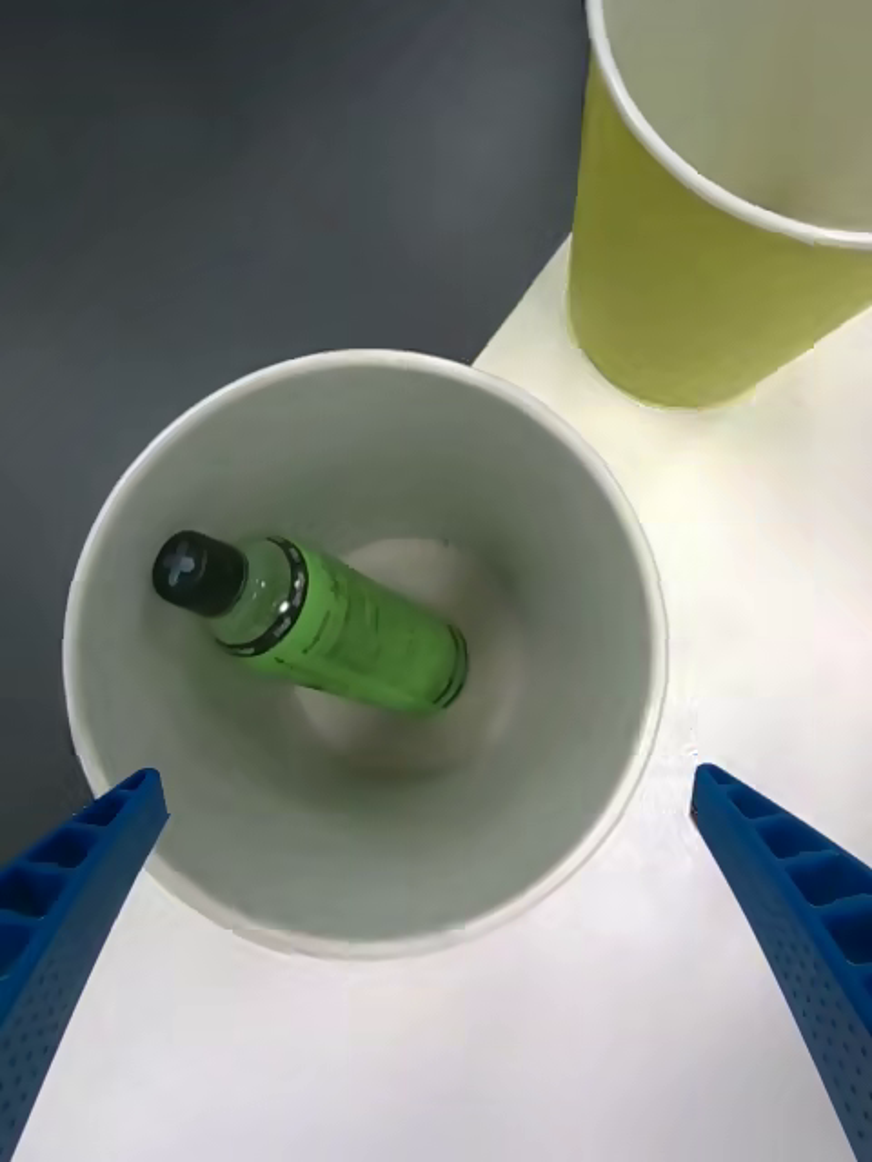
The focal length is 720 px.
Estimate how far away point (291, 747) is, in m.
0.399
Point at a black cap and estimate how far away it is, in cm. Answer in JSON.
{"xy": [200, 574], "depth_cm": 25.5}
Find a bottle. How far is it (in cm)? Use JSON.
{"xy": [282, 607], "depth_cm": 28.2}
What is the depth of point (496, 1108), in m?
0.434
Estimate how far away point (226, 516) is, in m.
0.320
